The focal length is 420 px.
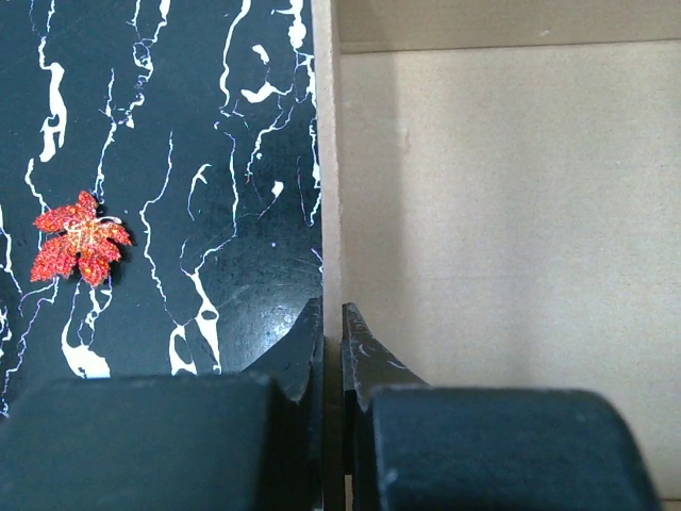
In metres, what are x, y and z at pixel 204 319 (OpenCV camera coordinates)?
(-0.062, 0.028, 0.188)

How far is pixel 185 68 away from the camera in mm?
203

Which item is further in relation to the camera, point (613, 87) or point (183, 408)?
point (613, 87)

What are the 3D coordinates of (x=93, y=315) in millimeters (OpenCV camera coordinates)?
(-118, 27, 195)

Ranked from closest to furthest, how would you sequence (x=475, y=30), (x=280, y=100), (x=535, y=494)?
1. (x=535, y=494)
2. (x=475, y=30)
3. (x=280, y=100)

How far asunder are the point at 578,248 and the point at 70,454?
0.184 metres

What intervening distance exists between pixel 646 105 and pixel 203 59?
200mm

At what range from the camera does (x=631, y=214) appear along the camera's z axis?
0.553ft

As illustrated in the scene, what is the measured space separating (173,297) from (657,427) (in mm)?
210

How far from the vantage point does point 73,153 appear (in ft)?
0.674

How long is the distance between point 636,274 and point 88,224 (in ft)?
0.797

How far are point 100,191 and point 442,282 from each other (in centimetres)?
16.9

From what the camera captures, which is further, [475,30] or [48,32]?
[48,32]

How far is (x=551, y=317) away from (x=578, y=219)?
0.138ft

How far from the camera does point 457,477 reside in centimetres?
3.0

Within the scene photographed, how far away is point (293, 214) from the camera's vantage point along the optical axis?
0.620ft

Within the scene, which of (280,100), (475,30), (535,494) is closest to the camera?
(535,494)

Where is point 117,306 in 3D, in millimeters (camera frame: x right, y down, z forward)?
(-106, 22, 194)

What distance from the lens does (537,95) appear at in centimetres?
17.3

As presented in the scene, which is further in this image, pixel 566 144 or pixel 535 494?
pixel 566 144

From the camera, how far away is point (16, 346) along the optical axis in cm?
19.8

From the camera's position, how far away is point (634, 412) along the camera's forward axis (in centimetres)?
16.3

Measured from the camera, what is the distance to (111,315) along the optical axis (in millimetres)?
194
